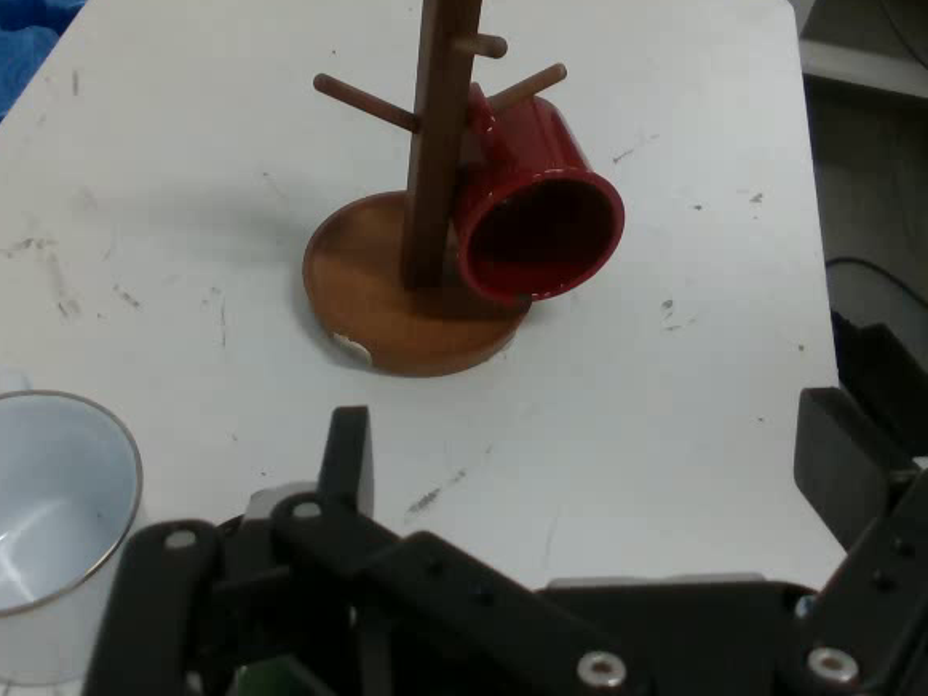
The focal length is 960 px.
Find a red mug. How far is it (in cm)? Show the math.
Pixel: (539, 221)
Edges: (526, 299), (554, 107)
Size in the image = √((554 − 526)² + (299 − 107)²) = 194 px
Actual size ≈ 11.5 cm
Depth = focal length × actual size ÷ size in the image = 960 × 11.5 ÷ 194 = 56.9 cm
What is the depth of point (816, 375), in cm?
61.3
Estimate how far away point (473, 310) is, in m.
0.602
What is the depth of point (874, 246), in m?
1.487
